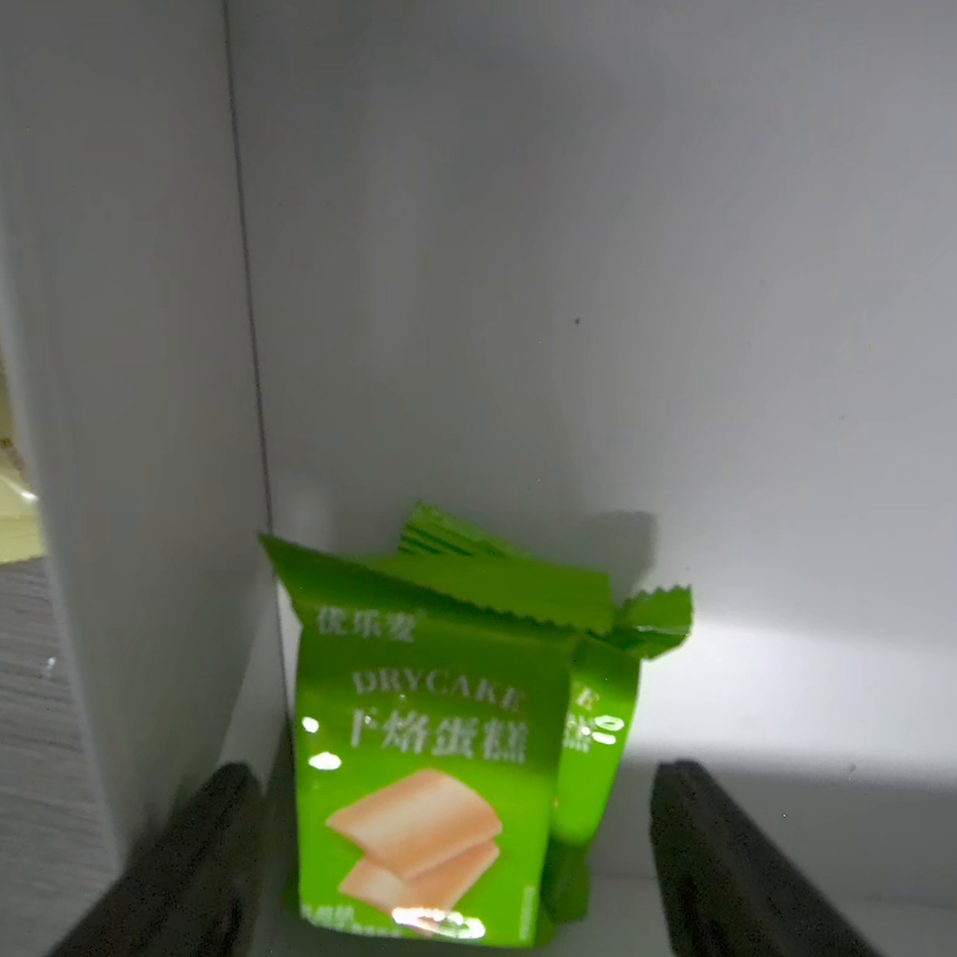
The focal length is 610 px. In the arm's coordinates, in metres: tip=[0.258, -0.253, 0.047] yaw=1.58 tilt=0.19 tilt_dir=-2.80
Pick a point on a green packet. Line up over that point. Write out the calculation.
Green packet: pixel (440, 643)
Where the gripper would land: (438, 801)
Error right in the image ~ 0.000 m
Error up in the image ~ 0.023 m
Image right, in the arm's axes = (cos(yaw), sin(yaw)) = (cos(1.58), sin(1.58)) = (-0.009, 1.000)
Image up, in the arm's axes = (-sin(yaw), cos(yaw)) = (-1.000, -0.009)
Move = error right * image right + error up * image up = 0.000 * (-0.009, 1.000) + 0.023 * (-1.000, -0.009) = (-0.023, 0.000) m
New position = tip + move = (0.258, -0.253) + (-0.023, 0.000) = (0.235, -0.253) m
Length of the move = sqrt((-0.023)**2 + 0.000**2) = 0.023 m
Lined up to begin with (within 0.02 m)? 0.023 >= 0.02, so no
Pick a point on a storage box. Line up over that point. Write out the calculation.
Storage box: pixel (767, 261)
Where the gripper would land: (438, 801)
Error right in the image ~ 0.052 m
Error up in the image ~ 0.076 m
Image right, in the arm's axes = (cos(yaw), sin(yaw)) = (cos(1.58), sin(1.58)) = (-0.009, 1.000)
Image up, in the arm's axes = (-sin(yaw), cos(yaw)) = (-1.000, -0.009)
Move = error right * image right + error up * image up = 0.052 * (-0.009, 1.000) + 0.076 * (-1.000, -0.009) = (-0.076, 0.051) m
New position = tip + move = (0.258, -0.253) + (-0.076, 0.051) = (0.182, -0.202) m
Length of the move = sqrt((-0.076)**2 + 0.051**2) = 0.092 m
Lined up to begin with (within 0.02 m)? 0.092 >= 0.02, so no
